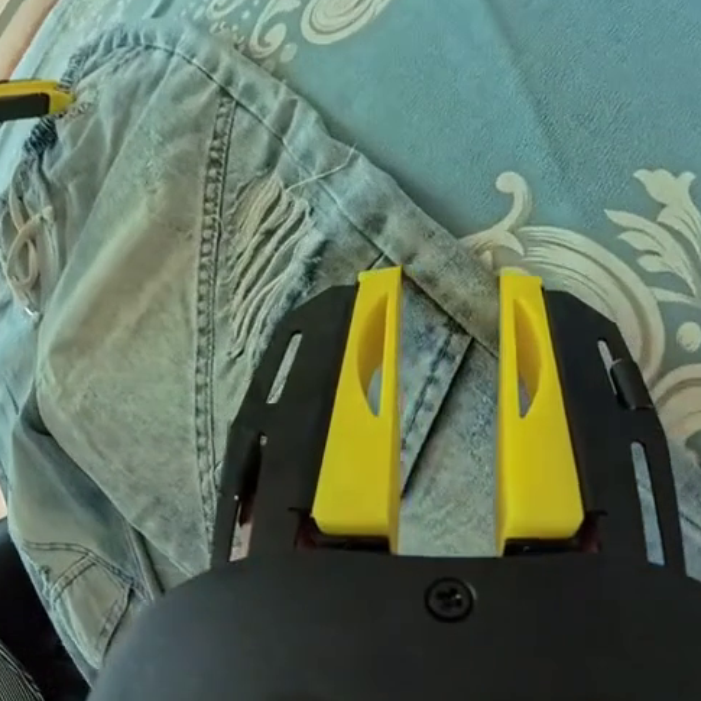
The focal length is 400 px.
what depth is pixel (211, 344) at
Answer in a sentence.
The estimated depth of pixel (211, 344) from the camera is 217mm.

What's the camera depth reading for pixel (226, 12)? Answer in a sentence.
The z-distance from the camera to pixel (226, 12) is 229mm.

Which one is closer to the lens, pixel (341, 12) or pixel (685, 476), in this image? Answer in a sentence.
Between pixel (341, 12) and pixel (685, 476), the one that comes first in depth is pixel (685, 476).

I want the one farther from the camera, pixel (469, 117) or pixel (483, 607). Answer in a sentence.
Comparing pixel (483, 607) and pixel (469, 117), the more distant object is pixel (469, 117).

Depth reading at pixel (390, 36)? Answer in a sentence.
In this image, the depth of pixel (390, 36) is roughly 172mm.

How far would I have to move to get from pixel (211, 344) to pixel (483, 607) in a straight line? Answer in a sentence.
Pixel (211, 344) and pixel (483, 607) sit about 196mm from each other.

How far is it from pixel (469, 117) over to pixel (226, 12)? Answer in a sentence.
The actual distance between pixel (469, 117) and pixel (226, 12) is close to 219mm.

